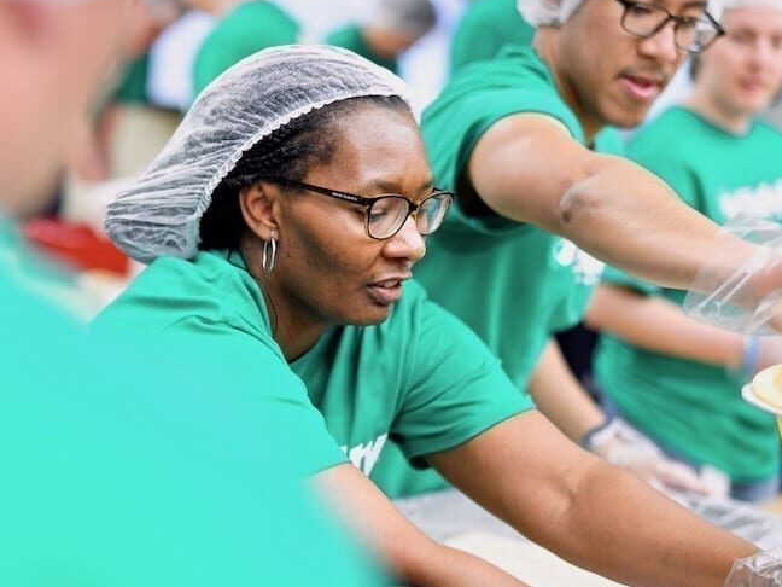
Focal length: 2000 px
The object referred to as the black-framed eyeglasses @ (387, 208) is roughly 0.15 m long.
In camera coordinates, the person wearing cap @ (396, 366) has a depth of 1.81 m.
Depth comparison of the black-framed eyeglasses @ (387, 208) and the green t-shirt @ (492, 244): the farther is the green t-shirt.
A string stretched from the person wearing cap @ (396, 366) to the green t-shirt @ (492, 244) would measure 0.32 m.
